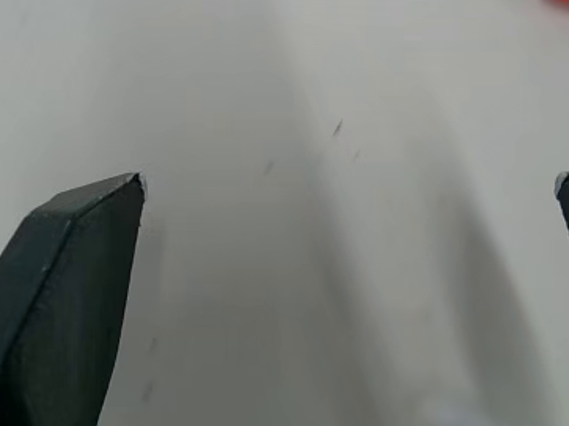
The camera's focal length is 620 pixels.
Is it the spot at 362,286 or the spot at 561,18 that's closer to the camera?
I'd say the spot at 362,286.
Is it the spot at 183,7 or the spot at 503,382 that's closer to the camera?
I'd say the spot at 503,382.
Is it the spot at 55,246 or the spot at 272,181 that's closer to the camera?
I'd say the spot at 55,246.
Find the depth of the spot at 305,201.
Approximately 13.5 cm.
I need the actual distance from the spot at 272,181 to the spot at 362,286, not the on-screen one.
Approximately 3.0 cm.
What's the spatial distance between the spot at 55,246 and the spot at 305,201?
I get 7.1 cm.
